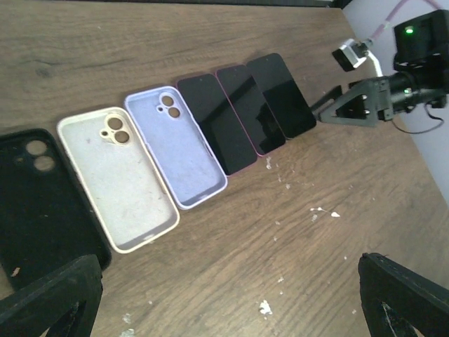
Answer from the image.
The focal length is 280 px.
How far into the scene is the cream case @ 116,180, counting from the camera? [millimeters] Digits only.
291
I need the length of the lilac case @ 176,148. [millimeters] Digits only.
152
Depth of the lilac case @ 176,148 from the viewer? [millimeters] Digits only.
340
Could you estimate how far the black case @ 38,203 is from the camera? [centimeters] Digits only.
24.9
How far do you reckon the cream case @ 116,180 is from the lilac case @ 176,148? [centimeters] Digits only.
8.3
